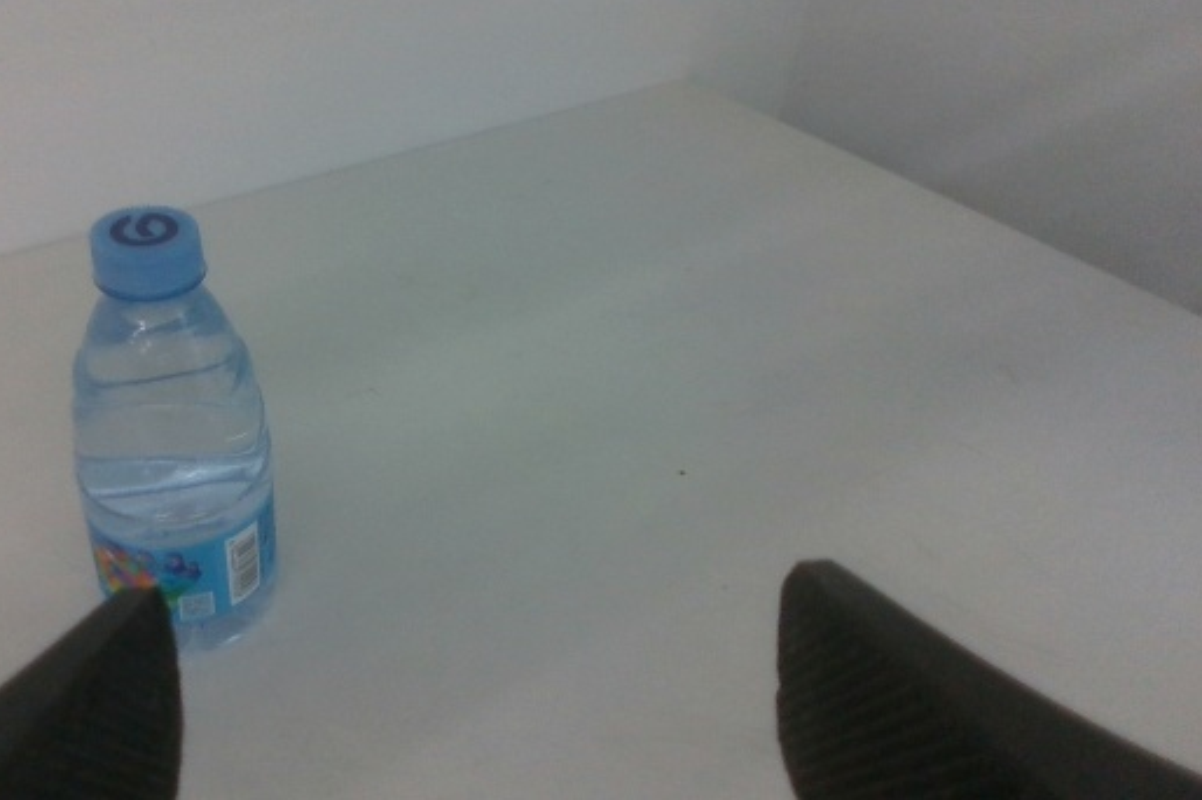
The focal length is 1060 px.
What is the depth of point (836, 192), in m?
0.730
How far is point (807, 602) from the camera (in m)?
0.106
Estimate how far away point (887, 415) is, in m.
0.530
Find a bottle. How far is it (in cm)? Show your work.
Location: (167, 401)
Opposite edges: (75, 434), (264, 421)
Apparent size = √((264 − 75)² + (434 − 421)²) = 189 px
Real size ≈ 5.9 cm
Depth = focal length × real size ÷ apparent size = 1060 × 5.9 ÷ 189 = 33.1 cm
